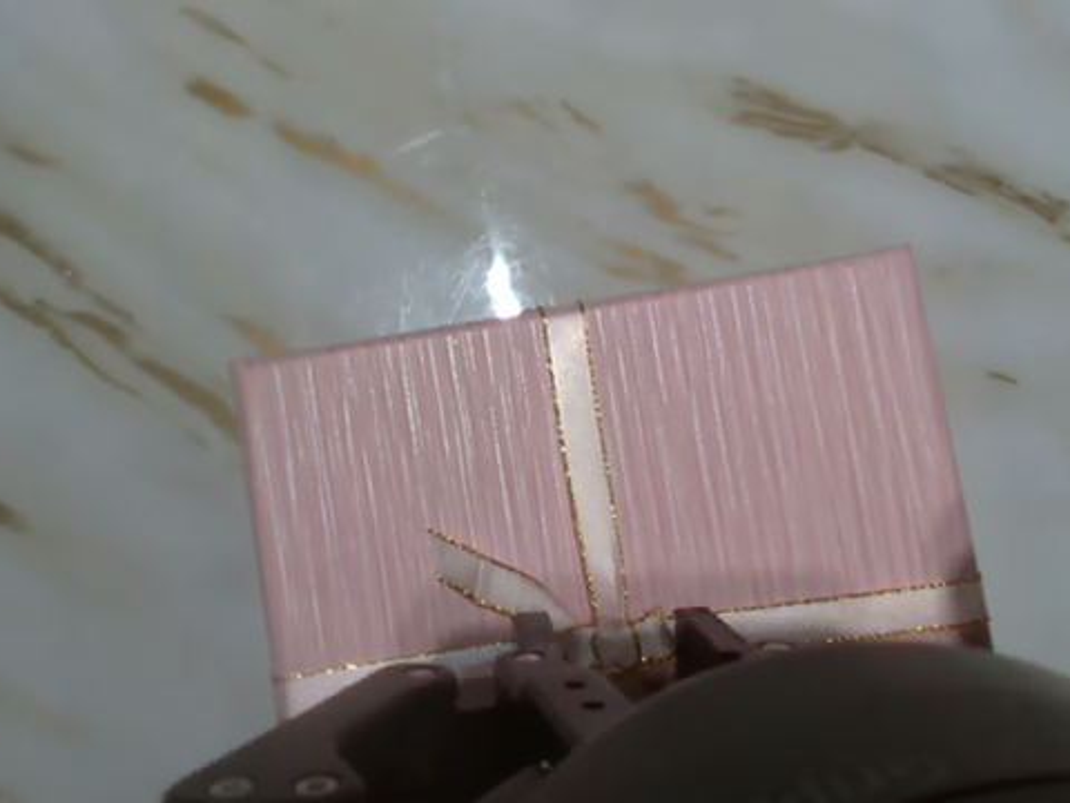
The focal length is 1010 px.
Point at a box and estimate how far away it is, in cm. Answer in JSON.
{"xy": [429, 467], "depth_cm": 17.4}
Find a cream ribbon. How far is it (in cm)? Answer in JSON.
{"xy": [574, 424], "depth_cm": 17.3}
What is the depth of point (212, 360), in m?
0.295
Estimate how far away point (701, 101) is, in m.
0.297
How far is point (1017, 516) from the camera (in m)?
0.286
